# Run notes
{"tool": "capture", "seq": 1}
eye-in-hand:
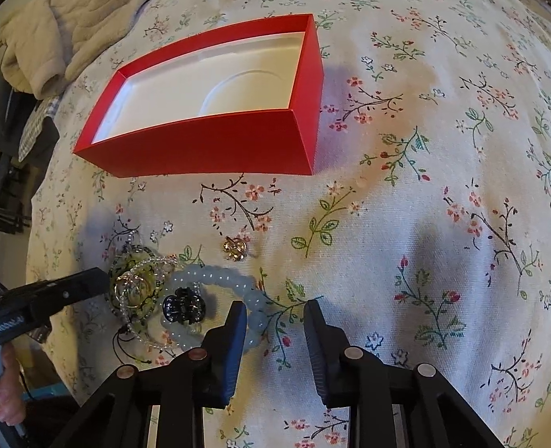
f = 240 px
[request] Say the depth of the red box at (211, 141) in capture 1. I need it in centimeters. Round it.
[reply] 12cm
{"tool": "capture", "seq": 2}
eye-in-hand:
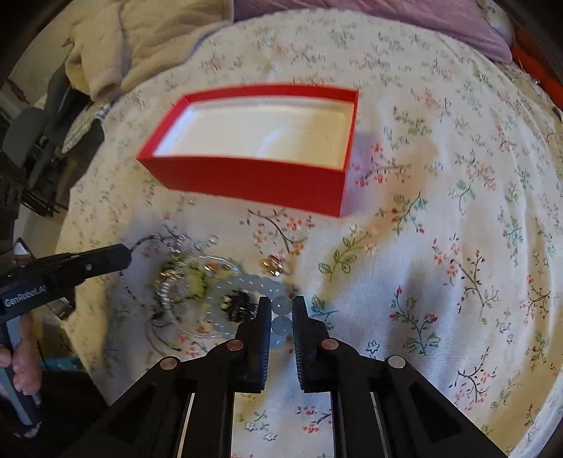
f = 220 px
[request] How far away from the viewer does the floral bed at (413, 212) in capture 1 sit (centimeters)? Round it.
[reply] 12cm
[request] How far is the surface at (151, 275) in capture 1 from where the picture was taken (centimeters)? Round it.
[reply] 16cm
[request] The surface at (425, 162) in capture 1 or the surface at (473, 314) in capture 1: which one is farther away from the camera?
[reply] the surface at (425, 162) in capture 1
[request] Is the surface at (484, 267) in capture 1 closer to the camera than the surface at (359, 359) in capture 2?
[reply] no
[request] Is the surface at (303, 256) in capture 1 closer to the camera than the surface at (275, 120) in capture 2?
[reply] yes
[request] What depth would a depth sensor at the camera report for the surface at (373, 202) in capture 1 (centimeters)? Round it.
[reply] 12cm
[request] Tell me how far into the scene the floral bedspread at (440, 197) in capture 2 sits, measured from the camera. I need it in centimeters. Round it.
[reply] 14cm
